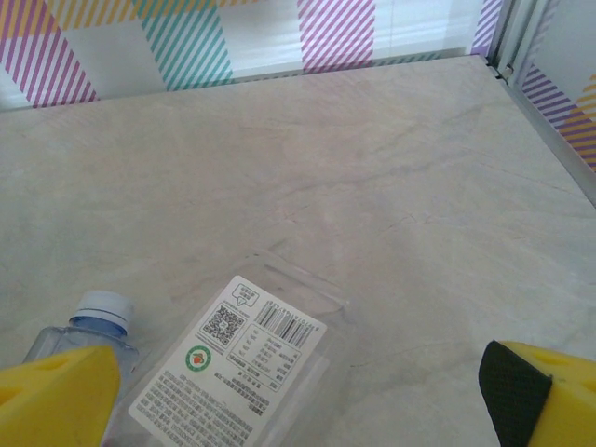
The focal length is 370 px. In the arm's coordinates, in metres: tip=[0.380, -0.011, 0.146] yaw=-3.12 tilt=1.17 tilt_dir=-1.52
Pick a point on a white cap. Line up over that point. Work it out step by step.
White cap: at (108, 306)
Going straight down, the gripper lands: below the picture
Offset right in the picture ≈ -0.121 m
Offset up in the picture ≈ 0.072 m
Picture right, in the arm's axes = (cos(yaw), sin(yaw)) = (cos(-3.12), sin(-3.12)) = (-1.000, -0.022)
Picture up, in the arm's axes = (-sin(yaw), cos(yaw)) = (0.022, -1.000)
Move = offset right × picture right + offset up × picture up = -0.121 × (-1.000, -0.022) + 0.072 × (0.022, -1.000) = (0.123, -0.069) m
Goal = tip + move = (0.380, -0.011) + (0.123, -0.069) = (0.503, -0.080) m
Distance to move = √(0.123² + (-0.069)²) = 0.141 m
Lined up to begin with (within 0.02 m)? 0.141 ≥ 0.02, so no
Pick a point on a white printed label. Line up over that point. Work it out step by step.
White printed label: at (216, 393)
Going straight down, the gripper lands: below the picture
Offset right in the picture ≈ -0.046 m
Offset up in the picture ≈ 0.018 m
Picture right, in the arm's axes = (cos(yaw), sin(yaw)) = (cos(-3.12), sin(-3.12)) = (-1.000, -0.022)
Picture up, in the arm's axes = (-sin(yaw), cos(yaw)) = (0.022, -1.000)
Move = offset right × picture right + offset up × picture up = -0.046 × (-1.000, -0.022) + 0.018 × (0.022, -1.000) = (0.046, -0.017) m
Goal = tip + move = (0.380, -0.011) + (0.046, -0.017) = (0.426, -0.028) m
Distance to move = √(0.046² + (-0.017)²) = 0.049 m
Lined up to begin with (within 0.02 m)? 0.049 ≥ 0.02, so no
